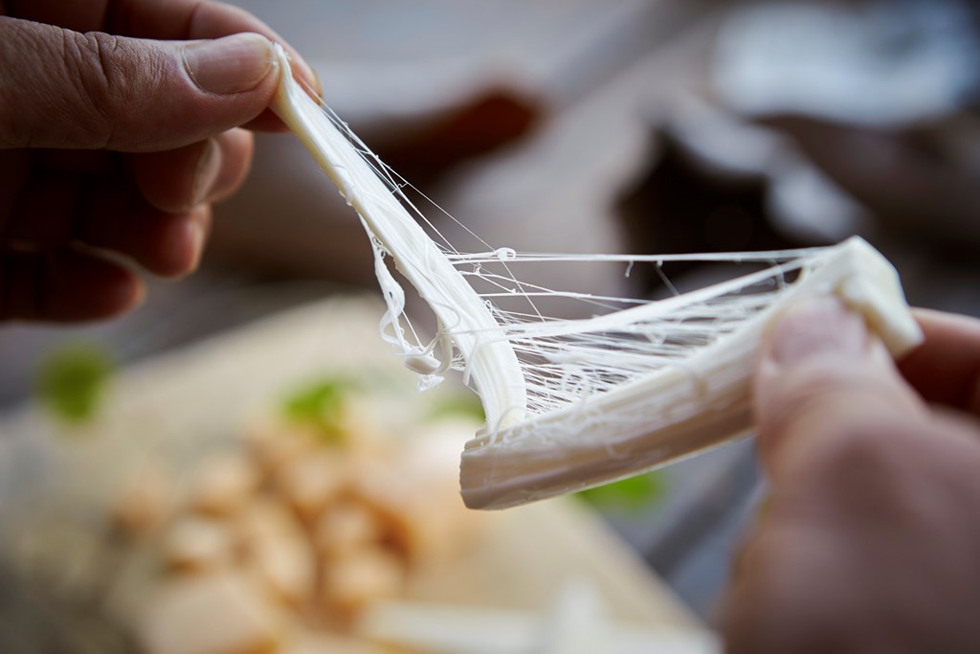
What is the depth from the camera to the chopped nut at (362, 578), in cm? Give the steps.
Edges: (320, 581), (403, 581)
Physical size across the line of sight ~ 2.7 cm
Size in pixels = 403 - 320 = 83 px
Focal length ~ 1210 px
Depth = focal length * physical size / size in pixels = 1210 * 2.7 / 83 = 39.4 cm
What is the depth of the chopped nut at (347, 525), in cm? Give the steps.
Edges: (312, 529), (381, 529)
Physical size across the line of sight ~ 2.4 cm
Size in pixels = 381 - 312 = 69 px
Depth = focal length * physical size / size in pixels = 1210 * 2.4 / 69 = 42.1 cm
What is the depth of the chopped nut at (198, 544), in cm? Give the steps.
Edges: (163, 544), (233, 544)
Physical size across the line of sight ~ 2.3 cm
Size in pixels = 233 - 163 = 70 px
Depth = focal length * physical size / size in pixels = 1210 * 2.3 / 70 = 39.8 cm
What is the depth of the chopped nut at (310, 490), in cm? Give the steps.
Edges: (289, 503), (335, 457)
Physical size across the line of sight ~ 2.4 cm
Size in pixels = sqrt((335 - 289)**2 + (503 - 457)**2) = 65 px
Depth = focal length * physical size / size in pixels = 1210 * 2.4 / 65 = 44.7 cm
